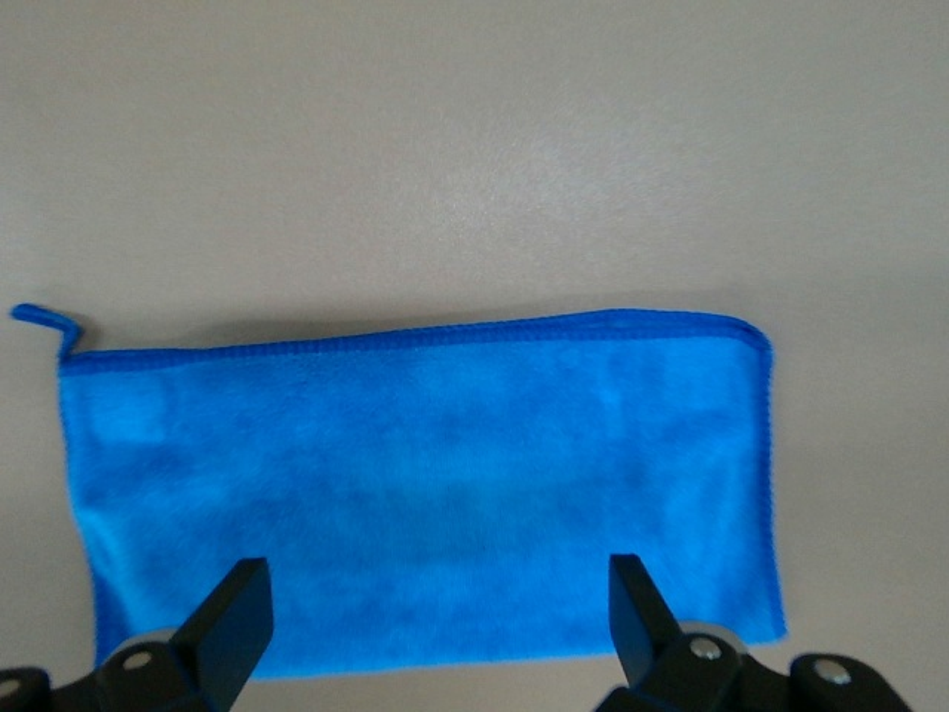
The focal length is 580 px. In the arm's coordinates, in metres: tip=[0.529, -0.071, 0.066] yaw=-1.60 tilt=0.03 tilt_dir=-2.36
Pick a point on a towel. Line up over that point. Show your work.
Towel: at (436, 485)
Where the gripper would land: (446, 474)
Offset right in the image ~ -0.004 m
Offset up in the image ~ -0.005 m
Image right, in the arm's axes = (cos(yaw), sin(yaw)) = (cos(-1.60), sin(-1.60)) = (-0.029, -1.000)
Image up, in the arm's axes = (-sin(yaw), cos(yaw)) = (1.000, -0.029)
Move = offset right * image right + offset up * image up = -0.004 * (-0.029, -1.000) + (-0.005) * (1.000, -0.029) = (-0.005, 0.004) m
Target = tip + move = (0.529, -0.071) + (-0.005, 0.004) = (0.524, -0.067) m
Distance to move = sqrt((-0.005)**2 + 0.004**2) = 0.006 m
Lined up before moving (within 0.02 m)? 0.006 < 0.02, so yes
